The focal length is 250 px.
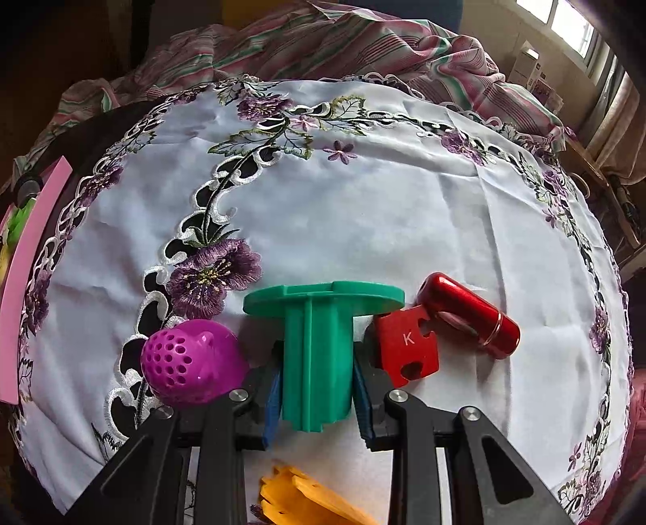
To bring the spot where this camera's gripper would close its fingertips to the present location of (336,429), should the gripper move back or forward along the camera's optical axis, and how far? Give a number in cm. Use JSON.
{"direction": "back", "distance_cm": 2.2}

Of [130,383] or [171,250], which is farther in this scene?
[171,250]

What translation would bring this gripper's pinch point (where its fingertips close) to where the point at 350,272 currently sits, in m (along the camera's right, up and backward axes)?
(0.018, 0.042, -0.017)

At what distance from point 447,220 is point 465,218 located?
20 mm

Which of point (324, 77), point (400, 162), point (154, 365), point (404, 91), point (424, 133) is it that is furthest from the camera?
point (324, 77)

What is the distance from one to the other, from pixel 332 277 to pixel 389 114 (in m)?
0.22

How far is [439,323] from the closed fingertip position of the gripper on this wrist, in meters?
0.07

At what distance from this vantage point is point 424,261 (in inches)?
6.01

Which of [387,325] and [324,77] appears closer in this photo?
[387,325]

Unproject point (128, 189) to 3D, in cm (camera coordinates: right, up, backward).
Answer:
(-17.0, 8.3, -16.5)

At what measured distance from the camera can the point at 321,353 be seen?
3.54 inches

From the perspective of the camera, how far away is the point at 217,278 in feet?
0.45

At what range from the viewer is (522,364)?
12.3 centimetres

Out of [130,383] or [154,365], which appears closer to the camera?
[154,365]

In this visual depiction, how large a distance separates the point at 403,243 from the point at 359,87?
0.798 feet

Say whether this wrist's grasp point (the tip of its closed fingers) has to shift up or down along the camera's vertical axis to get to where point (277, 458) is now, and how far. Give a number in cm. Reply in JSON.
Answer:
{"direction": "down", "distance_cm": 5.0}

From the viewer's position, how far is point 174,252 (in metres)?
0.14

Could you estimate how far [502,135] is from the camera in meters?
0.26

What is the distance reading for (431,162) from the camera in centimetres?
19.8

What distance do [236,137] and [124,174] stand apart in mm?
122

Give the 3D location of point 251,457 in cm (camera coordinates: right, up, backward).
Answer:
(-3.3, -8.7, -9.7)

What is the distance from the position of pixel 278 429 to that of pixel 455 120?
1.244ft

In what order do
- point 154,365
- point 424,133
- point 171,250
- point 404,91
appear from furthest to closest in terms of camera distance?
point 404,91
point 424,133
point 171,250
point 154,365

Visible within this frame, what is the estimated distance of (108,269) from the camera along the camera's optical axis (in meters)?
0.13

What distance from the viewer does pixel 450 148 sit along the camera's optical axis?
0.700 ft

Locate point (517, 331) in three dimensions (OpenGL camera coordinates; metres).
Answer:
(0.120, -0.030, -0.111)

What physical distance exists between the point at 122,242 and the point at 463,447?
22.5 cm
